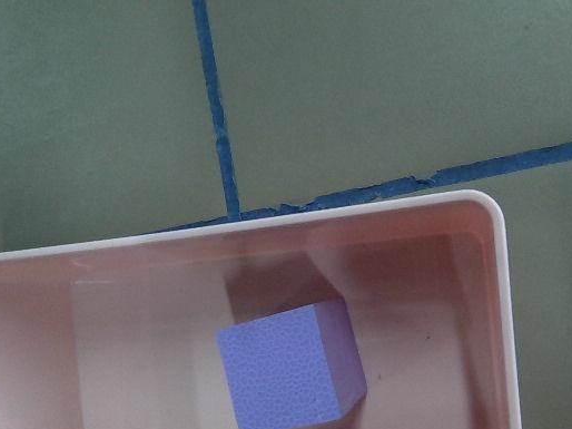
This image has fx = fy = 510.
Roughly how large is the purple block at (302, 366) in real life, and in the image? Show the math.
True size: about 7.9 cm
Edges: (230, 384), (357, 353)
Size in the image = sqrt((357 - 230)^2 + (384 - 353)^2) = 131 px
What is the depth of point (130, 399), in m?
0.375
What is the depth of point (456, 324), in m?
0.309
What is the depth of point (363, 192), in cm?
32.6
